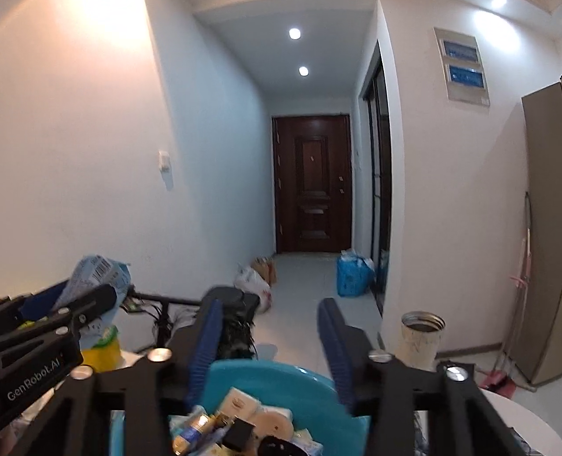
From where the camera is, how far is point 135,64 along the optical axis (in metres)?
0.960

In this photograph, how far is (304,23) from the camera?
1.717 meters

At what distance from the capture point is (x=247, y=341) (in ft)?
4.491

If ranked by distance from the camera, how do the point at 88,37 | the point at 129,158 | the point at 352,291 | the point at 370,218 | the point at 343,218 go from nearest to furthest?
the point at 88,37 → the point at 129,158 → the point at 352,291 → the point at 370,218 → the point at 343,218

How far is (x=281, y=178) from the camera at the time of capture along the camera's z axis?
13.537 feet

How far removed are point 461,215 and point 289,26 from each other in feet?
6.225

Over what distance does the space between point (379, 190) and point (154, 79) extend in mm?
2323

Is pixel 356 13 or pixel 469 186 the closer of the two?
pixel 469 186

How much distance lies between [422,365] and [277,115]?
4.075 m

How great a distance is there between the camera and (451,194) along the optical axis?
1307 mm

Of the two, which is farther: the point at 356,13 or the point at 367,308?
the point at 367,308

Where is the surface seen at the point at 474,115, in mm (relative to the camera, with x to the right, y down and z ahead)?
(1153, -665, 1193)

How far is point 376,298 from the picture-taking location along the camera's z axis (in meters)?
2.518

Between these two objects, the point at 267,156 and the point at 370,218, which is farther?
the point at 267,156

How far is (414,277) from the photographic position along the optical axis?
142.3 centimetres

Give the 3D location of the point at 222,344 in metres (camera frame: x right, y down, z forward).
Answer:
(-0.262, 0.529, 1.129)

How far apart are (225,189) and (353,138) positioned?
7.645 ft

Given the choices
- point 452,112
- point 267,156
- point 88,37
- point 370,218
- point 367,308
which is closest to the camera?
point 88,37

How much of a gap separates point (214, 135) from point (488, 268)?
213.4cm

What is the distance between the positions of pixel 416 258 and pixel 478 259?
0.436m

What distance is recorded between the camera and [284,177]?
4.116 metres

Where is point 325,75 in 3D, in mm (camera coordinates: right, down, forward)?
(563, -1841, 2875)

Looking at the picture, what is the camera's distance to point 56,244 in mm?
654
